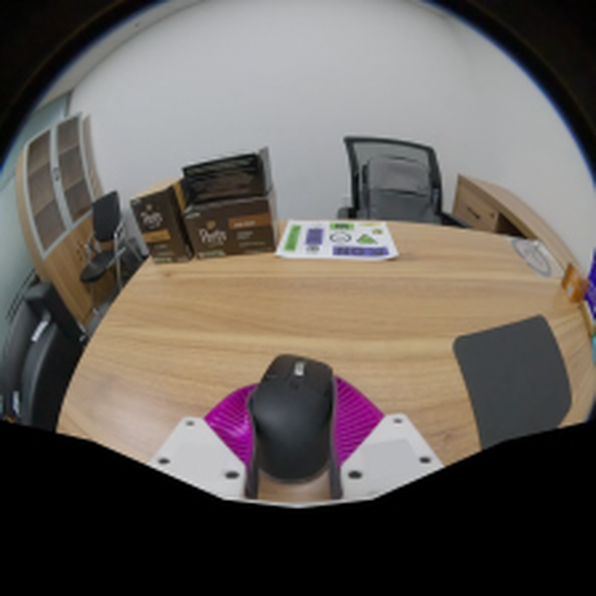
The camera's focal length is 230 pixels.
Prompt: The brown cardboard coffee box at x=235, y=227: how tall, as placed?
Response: around 9.3 centimetres

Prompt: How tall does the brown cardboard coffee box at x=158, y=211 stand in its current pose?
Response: around 14.5 centimetres

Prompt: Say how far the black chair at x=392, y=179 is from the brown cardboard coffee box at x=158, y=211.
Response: around 75.4 centimetres

